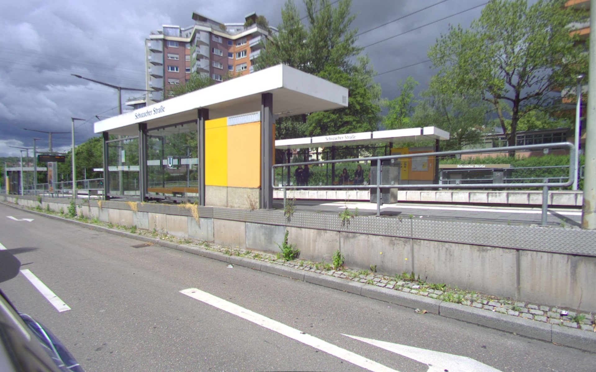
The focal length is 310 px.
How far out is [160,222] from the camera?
924 cm

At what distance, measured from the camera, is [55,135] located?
152 ft

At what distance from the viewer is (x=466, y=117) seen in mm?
33526

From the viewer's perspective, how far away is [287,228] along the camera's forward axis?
228 inches

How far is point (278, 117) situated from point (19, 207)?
31153 millimetres

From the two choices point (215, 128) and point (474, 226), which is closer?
point (474, 226)

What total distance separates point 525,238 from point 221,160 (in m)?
5.81

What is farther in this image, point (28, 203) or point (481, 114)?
point (481, 114)

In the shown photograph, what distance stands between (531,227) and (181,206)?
296 inches

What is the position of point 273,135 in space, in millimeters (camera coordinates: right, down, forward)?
(-411, -979, 6339)

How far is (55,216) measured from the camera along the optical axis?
1654 centimetres

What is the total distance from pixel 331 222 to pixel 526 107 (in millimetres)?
27267

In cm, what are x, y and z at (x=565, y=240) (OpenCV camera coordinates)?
(282, 56, 321)

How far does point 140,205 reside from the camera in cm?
1006

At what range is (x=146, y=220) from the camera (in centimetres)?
986

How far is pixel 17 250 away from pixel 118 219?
151 inches

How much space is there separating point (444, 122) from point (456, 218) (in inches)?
1345

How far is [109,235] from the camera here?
33.0 ft

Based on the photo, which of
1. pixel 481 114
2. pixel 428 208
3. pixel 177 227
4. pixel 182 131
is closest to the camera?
pixel 428 208

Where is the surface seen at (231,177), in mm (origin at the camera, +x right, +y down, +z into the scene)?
(-1406, -159, 6984)

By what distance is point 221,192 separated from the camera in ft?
23.8

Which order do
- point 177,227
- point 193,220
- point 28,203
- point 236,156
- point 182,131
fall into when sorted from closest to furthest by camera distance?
1. point 236,156
2. point 193,220
3. point 177,227
4. point 182,131
5. point 28,203

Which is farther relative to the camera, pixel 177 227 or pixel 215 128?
pixel 177 227
